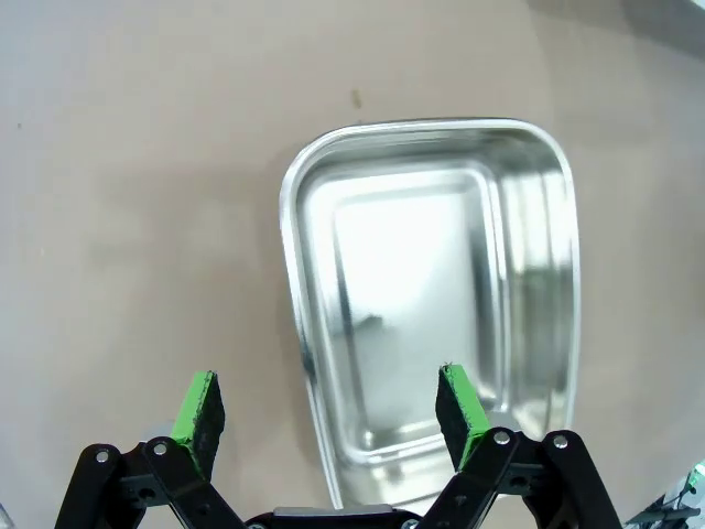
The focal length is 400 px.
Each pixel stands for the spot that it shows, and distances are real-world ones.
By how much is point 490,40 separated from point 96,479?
0.264m

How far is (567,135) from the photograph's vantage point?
0.210 m

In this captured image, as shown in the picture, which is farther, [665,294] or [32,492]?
[665,294]

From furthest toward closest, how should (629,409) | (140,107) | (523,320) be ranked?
(629,409), (523,320), (140,107)

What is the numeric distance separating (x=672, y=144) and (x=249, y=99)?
30.8 cm

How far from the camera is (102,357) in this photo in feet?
0.616

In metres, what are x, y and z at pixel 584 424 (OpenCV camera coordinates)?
(0.182, 0.115, 0.251)

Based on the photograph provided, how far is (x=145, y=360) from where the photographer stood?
0.192m

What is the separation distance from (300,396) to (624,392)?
0.827ft

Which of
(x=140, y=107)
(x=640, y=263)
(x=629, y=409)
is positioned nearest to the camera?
(x=140, y=107)

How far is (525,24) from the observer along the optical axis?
0.195 metres

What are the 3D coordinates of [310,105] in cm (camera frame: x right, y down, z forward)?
(-1.7, -8.3, 18.6)

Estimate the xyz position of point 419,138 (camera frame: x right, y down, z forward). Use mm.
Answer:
(36, -64, 182)

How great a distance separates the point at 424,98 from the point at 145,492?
20.8cm

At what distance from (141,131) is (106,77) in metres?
0.039

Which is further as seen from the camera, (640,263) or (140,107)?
(640,263)

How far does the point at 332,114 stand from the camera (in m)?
0.188

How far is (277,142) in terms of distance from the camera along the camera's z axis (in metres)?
0.186

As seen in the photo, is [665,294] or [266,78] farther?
[665,294]

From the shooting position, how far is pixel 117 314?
0.186m

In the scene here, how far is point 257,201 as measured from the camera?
189 millimetres

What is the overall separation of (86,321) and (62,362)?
0.033 m

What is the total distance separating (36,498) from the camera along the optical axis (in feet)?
0.631
